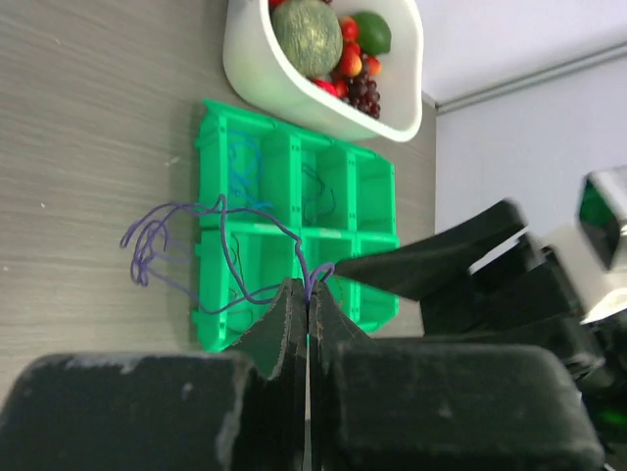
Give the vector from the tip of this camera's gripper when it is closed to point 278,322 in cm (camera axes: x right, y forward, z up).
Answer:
(-0.6, -5.3, -0.3)

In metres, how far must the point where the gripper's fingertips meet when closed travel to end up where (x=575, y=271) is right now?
0.160

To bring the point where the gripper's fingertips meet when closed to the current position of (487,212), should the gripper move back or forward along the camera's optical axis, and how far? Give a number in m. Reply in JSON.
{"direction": "forward", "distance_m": 0.095}

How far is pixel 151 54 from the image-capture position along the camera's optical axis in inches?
19.74

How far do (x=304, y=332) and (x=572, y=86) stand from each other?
98.6cm

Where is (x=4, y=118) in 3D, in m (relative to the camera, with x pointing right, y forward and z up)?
(-0.320, 0.393, 0.123)

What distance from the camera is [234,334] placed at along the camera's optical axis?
54.0cm

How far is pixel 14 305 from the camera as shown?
0.389m

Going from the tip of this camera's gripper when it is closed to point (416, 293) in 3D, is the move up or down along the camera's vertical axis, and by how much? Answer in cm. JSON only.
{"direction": "down", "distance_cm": 2.3}

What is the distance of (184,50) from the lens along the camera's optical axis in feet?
1.753

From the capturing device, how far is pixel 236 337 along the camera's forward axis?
53.8 centimetres

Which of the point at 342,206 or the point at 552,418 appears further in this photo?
the point at 342,206

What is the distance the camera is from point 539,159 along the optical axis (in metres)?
0.851

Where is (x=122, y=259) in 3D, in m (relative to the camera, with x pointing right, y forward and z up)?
(-0.232, 0.463, -0.027)

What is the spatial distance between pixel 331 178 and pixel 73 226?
1.258 ft

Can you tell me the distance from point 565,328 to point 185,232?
45.1cm

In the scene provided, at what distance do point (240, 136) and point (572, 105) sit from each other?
0.721m

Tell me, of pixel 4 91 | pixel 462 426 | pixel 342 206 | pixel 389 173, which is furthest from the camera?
pixel 389 173

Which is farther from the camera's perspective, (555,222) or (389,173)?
(555,222)

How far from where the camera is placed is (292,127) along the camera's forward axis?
609 millimetres

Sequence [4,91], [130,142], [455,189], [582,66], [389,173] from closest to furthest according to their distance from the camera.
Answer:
[4,91] < [130,142] < [389,173] < [582,66] < [455,189]

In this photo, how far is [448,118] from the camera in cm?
102.6

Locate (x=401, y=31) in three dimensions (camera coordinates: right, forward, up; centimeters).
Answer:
(16.0, 70.2, 37.8)

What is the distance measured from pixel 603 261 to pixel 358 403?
22.3 cm

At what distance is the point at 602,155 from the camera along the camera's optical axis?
767 mm

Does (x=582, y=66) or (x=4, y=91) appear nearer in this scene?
(x=4, y=91)

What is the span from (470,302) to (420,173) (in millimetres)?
730
